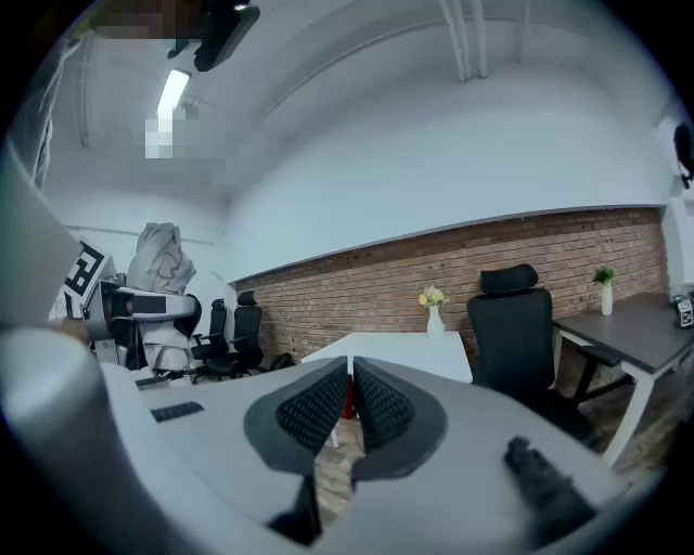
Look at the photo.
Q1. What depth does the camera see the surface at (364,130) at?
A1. 1.19 meters

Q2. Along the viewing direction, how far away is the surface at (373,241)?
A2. 1.14 meters

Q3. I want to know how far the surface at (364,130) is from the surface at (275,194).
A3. 1.25 meters

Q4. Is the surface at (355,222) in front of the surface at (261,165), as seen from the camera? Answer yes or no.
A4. yes

